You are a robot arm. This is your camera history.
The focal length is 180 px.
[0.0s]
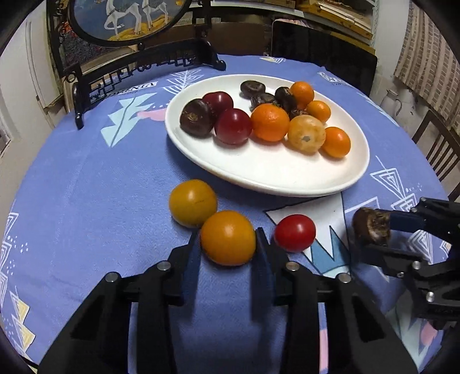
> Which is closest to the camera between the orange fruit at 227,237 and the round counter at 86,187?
the orange fruit
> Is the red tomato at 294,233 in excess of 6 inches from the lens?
nope
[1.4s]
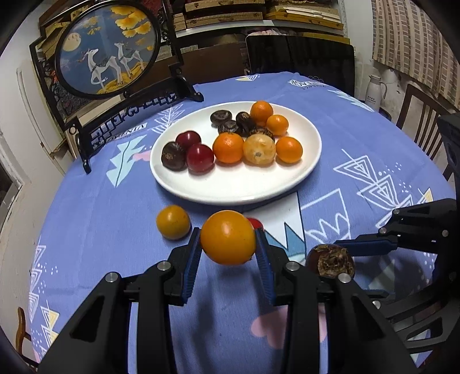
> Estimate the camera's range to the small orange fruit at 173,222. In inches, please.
6.7 inches
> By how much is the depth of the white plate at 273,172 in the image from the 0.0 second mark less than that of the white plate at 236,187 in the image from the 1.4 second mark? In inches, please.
2.0 inches
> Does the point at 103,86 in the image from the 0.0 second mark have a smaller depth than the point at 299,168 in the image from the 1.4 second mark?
nope
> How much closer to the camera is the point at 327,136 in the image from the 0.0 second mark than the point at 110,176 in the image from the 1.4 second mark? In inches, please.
5.1 inches
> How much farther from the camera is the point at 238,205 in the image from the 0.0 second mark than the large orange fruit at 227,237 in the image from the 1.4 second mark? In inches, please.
2.0 inches
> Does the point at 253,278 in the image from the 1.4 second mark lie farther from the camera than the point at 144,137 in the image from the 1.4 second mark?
nope
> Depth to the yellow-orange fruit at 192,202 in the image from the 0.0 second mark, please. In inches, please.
4.6 inches
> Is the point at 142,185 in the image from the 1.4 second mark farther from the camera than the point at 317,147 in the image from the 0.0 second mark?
yep
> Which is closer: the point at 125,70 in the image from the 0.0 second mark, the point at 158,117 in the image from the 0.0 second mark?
the point at 158,117 in the image from the 0.0 second mark
